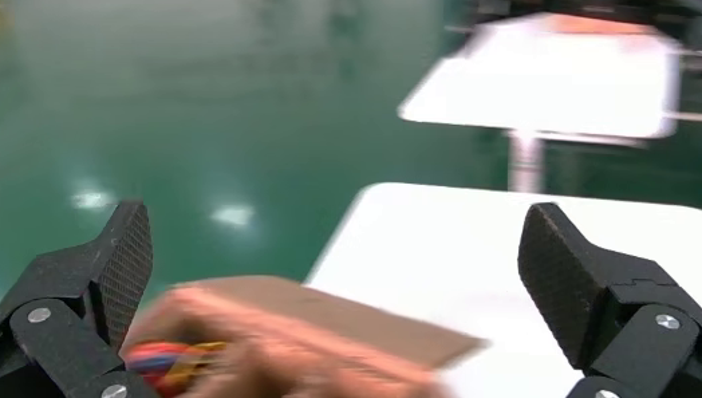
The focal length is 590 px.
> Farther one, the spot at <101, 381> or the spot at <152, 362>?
The spot at <152, 362>.
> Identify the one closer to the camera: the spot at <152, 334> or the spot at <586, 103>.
The spot at <152, 334>.
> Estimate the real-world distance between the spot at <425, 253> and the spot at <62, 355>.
90.1 cm.
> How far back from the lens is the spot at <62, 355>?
9.3 cm.
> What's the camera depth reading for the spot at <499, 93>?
150.8 cm.
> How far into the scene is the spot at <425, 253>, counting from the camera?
97.6 cm.
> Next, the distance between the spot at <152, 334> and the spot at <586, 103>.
117.5 cm.
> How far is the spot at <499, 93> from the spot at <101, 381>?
150.9 cm.
